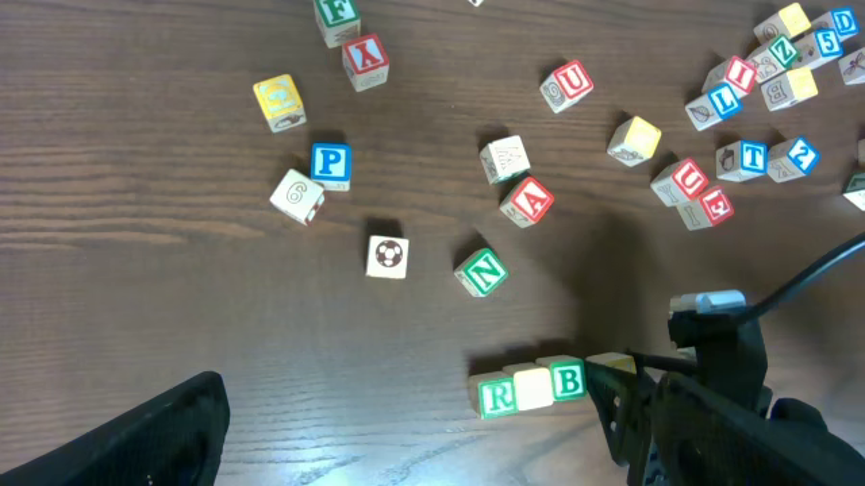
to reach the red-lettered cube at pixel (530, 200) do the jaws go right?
yes
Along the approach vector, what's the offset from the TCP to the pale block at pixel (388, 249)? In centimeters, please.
23.2 cm
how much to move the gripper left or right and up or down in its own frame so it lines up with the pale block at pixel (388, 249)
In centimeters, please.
3.6 cm left, 8.1 cm down
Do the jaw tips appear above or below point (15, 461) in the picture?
above
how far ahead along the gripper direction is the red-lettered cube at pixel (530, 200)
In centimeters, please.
27.5 cm
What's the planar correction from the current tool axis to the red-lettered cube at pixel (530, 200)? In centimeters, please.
7.9 cm right, 5.7 cm down
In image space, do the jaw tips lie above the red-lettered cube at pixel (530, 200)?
no
